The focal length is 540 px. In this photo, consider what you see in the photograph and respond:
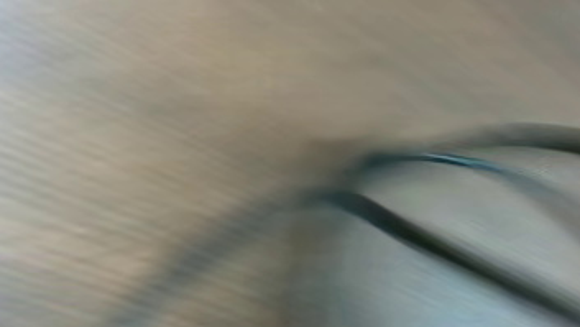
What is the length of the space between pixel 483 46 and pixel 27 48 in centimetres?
15.7

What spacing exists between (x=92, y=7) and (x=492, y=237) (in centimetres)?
16.3

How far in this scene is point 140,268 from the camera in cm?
15.1

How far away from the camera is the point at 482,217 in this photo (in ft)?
0.675

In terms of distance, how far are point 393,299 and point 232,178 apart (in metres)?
0.075

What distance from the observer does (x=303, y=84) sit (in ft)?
0.569

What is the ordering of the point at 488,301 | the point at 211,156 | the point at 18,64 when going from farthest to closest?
the point at 488,301, the point at 211,156, the point at 18,64

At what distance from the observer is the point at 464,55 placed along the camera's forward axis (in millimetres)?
201

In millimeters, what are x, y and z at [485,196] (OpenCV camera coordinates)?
(76, 13, 206)

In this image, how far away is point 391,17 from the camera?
18.8 cm

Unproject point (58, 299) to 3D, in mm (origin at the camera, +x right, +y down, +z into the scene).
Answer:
(-63, 37, 142)

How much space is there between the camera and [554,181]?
22.2cm

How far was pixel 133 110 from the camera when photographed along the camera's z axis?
15.1 centimetres

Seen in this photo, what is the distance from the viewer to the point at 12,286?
13.8cm

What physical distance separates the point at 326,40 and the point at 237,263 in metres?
0.077

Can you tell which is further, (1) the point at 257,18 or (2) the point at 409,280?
(2) the point at 409,280

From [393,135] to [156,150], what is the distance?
8.2 centimetres

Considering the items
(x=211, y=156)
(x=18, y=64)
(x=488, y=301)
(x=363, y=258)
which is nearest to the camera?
(x=18, y=64)

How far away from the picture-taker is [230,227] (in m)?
0.163

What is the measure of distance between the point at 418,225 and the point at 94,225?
0.364 feet

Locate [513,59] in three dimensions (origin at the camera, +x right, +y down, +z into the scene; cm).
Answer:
(8.8, -4.0, 21.2)

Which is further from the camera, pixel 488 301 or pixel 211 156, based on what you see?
pixel 488 301

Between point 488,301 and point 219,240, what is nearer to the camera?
point 219,240
